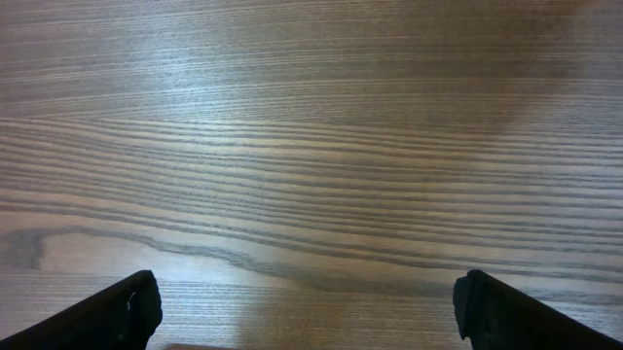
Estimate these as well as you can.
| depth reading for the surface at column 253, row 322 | 295mm. |
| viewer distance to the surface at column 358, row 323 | 285mm. |
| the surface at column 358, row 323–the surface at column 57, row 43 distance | 380mm. |
